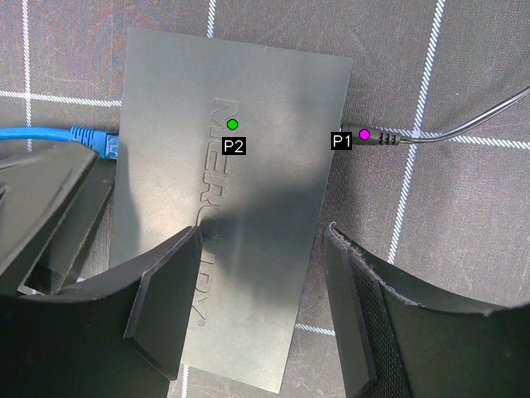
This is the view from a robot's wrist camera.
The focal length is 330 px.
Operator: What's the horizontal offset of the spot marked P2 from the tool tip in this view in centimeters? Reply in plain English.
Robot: Looks like 1.2 cm to the left.
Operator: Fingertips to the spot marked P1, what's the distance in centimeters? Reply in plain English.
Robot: About 6.5 cm from the spot marked P1.
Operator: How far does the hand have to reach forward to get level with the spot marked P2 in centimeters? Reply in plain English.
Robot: Approx. 3.1 cm.
